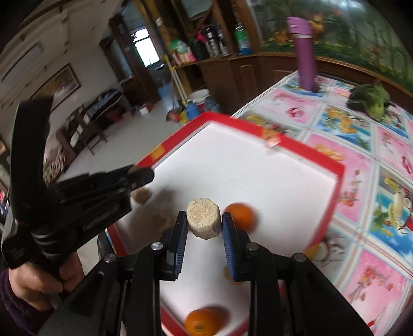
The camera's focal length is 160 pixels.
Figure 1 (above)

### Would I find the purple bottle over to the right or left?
Right.

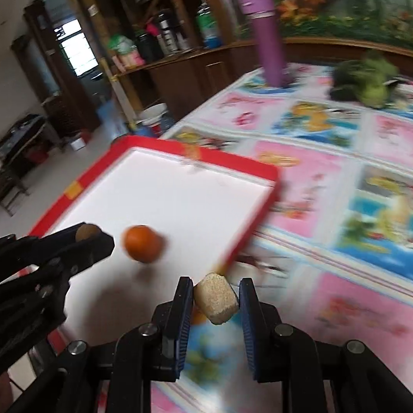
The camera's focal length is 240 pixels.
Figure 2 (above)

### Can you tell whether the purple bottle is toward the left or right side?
Right.

